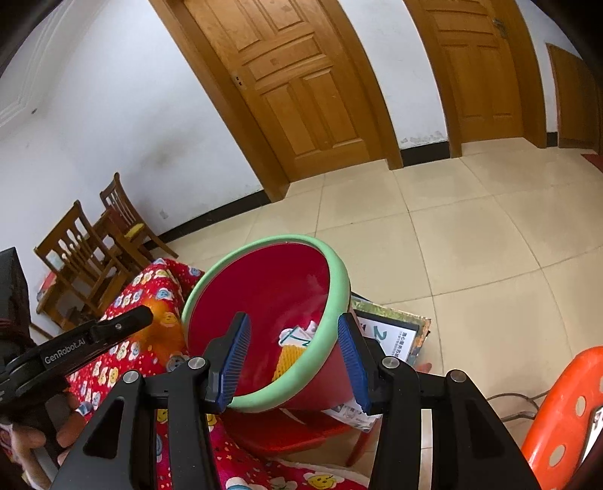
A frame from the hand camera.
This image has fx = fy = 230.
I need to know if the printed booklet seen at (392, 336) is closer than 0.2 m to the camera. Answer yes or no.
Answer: No
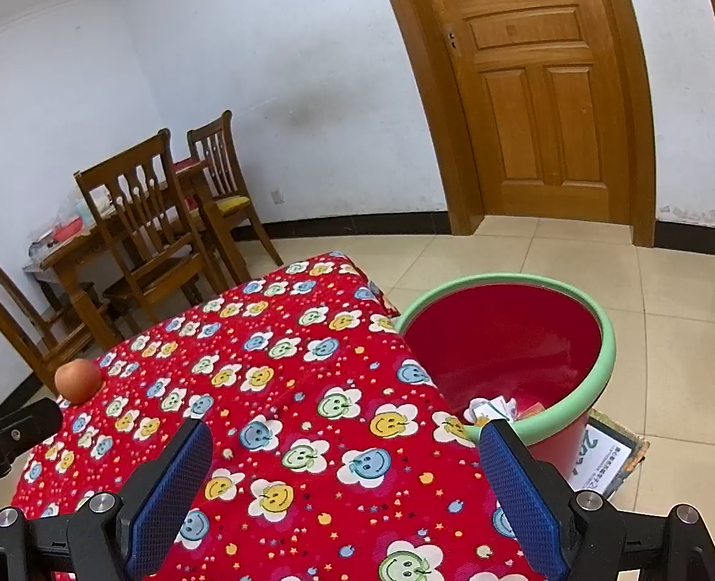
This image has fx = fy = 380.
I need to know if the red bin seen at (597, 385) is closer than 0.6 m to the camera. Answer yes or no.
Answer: Yes
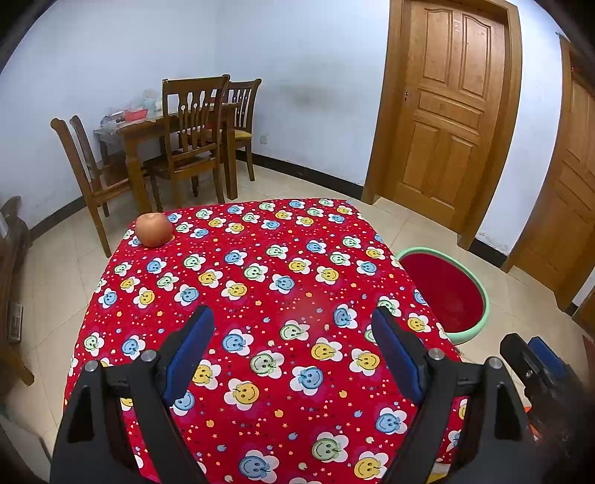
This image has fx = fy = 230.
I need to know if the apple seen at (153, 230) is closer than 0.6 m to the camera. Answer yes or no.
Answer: Yes
